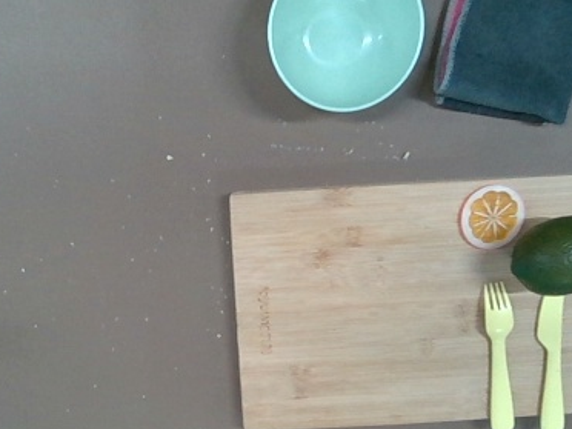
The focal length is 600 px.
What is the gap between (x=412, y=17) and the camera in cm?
48.6

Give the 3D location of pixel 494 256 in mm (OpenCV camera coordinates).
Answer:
(188, 39, 559)

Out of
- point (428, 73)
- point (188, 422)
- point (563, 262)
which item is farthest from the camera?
point (188, 422)

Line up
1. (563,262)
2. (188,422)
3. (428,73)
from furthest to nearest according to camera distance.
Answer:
1. (188,422)
2. (428,73)
3. (563,262)

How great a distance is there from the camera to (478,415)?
0.589m

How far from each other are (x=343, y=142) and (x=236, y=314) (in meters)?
0.185

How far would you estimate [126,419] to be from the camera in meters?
0.579

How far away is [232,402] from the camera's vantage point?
58.3cm

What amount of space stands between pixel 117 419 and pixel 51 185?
24.4cm

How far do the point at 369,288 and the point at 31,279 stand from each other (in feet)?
1.049

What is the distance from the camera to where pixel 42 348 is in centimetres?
55.8

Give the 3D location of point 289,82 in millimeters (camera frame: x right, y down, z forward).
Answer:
(2, -104, 487)

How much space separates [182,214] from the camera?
54.5 centimetres

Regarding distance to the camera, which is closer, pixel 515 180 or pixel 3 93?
pixel 3 93

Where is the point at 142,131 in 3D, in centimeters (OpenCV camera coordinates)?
(-12.9, -7.4, 53.0)

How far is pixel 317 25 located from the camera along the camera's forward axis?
0.512m

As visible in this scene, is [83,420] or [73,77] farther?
[83,420]

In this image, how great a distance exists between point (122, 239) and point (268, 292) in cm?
14.5

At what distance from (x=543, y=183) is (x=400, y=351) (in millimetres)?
196

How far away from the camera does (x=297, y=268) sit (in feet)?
1.795

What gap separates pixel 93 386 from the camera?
1.869ft

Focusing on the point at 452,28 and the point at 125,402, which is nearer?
the point at 452,28

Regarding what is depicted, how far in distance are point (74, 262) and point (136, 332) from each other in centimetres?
9.0
